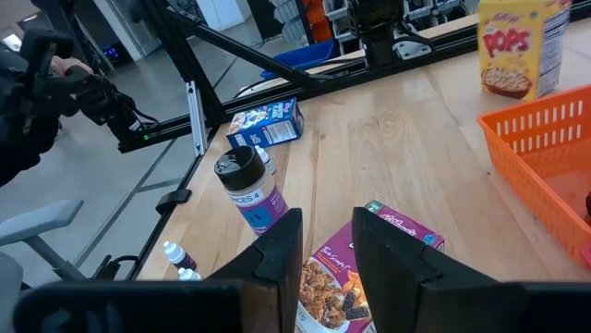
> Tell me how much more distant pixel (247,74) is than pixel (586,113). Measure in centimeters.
about 302.8 cm
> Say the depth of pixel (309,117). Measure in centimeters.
about 53.9 cm
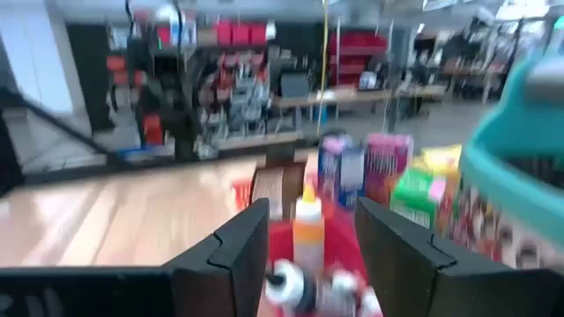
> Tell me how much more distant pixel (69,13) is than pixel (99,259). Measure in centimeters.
about 312.7 cm
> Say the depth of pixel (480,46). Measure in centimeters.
about 410.9 cm
